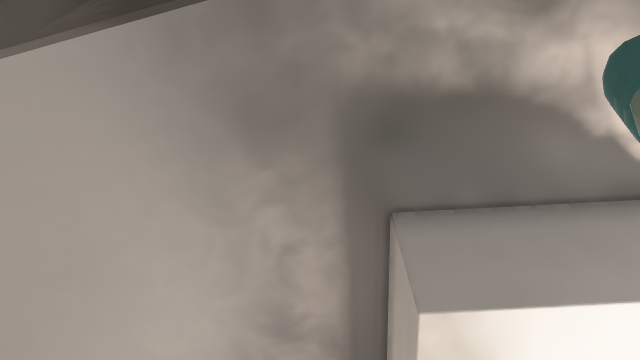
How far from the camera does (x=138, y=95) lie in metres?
0.468

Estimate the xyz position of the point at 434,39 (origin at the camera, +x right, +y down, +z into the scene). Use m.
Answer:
(0.092, -0.113, 0.454)

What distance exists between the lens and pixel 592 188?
0.527 meters

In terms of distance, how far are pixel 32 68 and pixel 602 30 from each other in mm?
462

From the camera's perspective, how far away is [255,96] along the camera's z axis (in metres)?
0.472

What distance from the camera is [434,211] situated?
20.84 inches

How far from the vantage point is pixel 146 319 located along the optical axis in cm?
58.4

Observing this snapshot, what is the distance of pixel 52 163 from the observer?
0.495 metres

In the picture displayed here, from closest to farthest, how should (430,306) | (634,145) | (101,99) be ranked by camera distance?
(430,306)
(101,99)
(634,145)

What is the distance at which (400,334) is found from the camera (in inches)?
19.89

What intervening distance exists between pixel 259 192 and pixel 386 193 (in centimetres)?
11.7

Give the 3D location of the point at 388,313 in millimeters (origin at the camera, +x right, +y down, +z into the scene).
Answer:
(71, 139, 586)

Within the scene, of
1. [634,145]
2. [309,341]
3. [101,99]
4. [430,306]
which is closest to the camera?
[430,306]

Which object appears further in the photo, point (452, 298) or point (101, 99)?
point (101, 99)

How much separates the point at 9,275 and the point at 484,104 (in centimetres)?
47.7

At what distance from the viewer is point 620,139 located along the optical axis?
19.83 inches

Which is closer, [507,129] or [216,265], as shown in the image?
[507,129]

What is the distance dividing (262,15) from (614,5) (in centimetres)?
27.9

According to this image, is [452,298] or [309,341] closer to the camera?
[452,298]

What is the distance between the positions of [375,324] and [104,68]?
36.7cm

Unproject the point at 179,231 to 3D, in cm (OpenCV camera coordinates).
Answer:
(-13.3, 4.9, 53.4)

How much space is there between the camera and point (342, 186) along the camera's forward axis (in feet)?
1.695

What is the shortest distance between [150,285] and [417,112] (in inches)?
12.27
